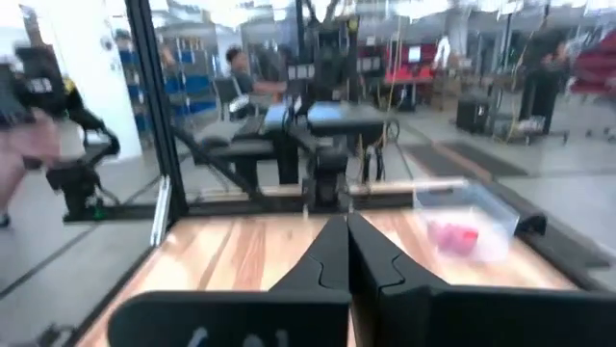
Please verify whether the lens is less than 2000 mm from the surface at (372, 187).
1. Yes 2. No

1

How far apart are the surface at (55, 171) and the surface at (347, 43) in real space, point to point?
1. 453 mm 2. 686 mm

2

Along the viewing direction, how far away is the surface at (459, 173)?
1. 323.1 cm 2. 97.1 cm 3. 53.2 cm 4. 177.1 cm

1

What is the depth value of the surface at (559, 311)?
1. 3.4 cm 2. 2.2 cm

1

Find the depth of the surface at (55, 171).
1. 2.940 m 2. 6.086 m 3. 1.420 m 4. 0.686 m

4

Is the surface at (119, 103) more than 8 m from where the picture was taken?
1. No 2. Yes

1

